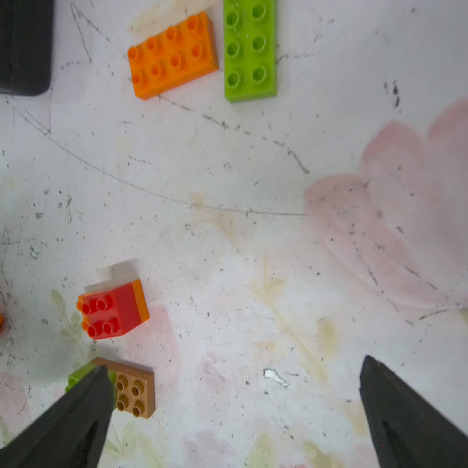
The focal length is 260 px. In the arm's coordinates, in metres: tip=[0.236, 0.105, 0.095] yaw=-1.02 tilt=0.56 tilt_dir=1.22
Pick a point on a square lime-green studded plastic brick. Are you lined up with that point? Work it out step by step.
Square lime-green studded plastic brick: at (249, 16)
Where the gripper would land: (282, 307)
Offset right in the picture ≈ -0.017 m
Offset up in the picture ≈ 0.164 m
Picture right, in the arm's axes = (cos(yaw), sin(yaw)) = (cos(-1.02), sin(-1.02)) = (0.523, -0.852)
Picture up, in the arm's axes = (-sin(yaw), cos(yaw)) = (0.852, 0.523)
Move = offset right × picture right + offset up × picture up = -0.017 × (0.523, -0.852) + 0.164 × (0.852, 0.523) = (0.131, 0.100) m
Goal = tip + move = (0.236, 0.105) + (0.131, 0.100) = (0.367, 0.205) m
Distance to move = √(0.131² + 0.100²) = 0.165 m
Lined up (within 0.02 m)? 0.165 ≥ 0.02, so no
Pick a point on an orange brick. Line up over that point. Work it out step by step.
Orange brick: at (176, 55)
Where the gripper would land: (282, 307)
Offset right in the picture ≈ -0.067 m
Offset up in the picture ≈ 0.154 m
Picture right, in the arm's axes = (cos(yaw), sin(yaw)) = (cos(-1.02), sin(-1.02)) = (0.523, -0.852)
Picture up, in the arm's axes = (-sin(yaw), cos(yaw)) = (0.852, 0.523)
Move = offset right × picture right + offset up × picture up = -0.067 × (0.523, -0.852) + 0.154 × (0.852, 0.523) = (0.096, 0.138) m
Goal = tip + move = (0.236, 0.105) + (0.096, 0.138) = (0.332, 0.243) m
Distance to move = √(0.096² + 0.138²) = 0.168 m
Lined up before the move (within 0.02 m)? 0.168 ≥ 0.02, so no
